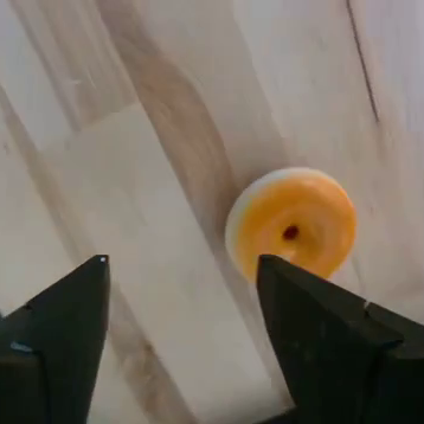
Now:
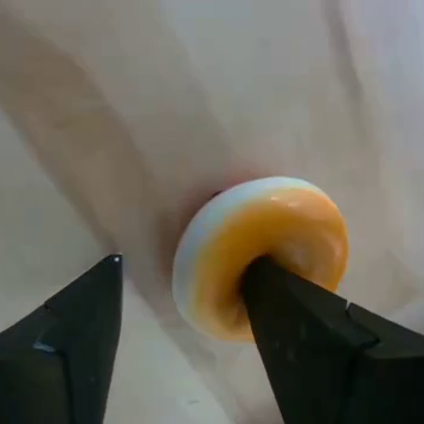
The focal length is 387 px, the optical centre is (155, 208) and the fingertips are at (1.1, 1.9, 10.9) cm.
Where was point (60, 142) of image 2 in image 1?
[175, 131]
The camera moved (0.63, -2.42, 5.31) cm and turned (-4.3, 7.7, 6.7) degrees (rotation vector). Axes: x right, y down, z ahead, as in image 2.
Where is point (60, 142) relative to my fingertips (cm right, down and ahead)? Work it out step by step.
In image 1: (175, 131)
Lens distortion: small
Without the rotation = (175, 131) rotated by (4.3, -7.7, -6.7) degrees = (112, 101)
Disparity in x = 112 - 60 = 52 px
Pixels from centre = 112 - 155 = -43 px
Depth = (focal length * move right - pixels from centre * move ahead) / disparity = (387 * 0.63 - (-43) * 5.31) / 52 = (243.81 - (-228.33)) / 52 = 472.14 / 52 = 9.1 cm
Right of the camera = (x - centre x) * depth / focal length = (60 - 155) * 9.1 / 387 = -2.2 cm
Down from the camera = (y - centre y) * depth / focal length = (142 - 208) * 9.1 / 387 = -1.6 cm
From the fingertips = (right, down, depth) - fingertips = (-2.2, -1.6, 9.1) - (1.1, 1.9, 10.9) = (-3.3, -3.5, -1.8) cm
Would closing now pinch that exact spot? no
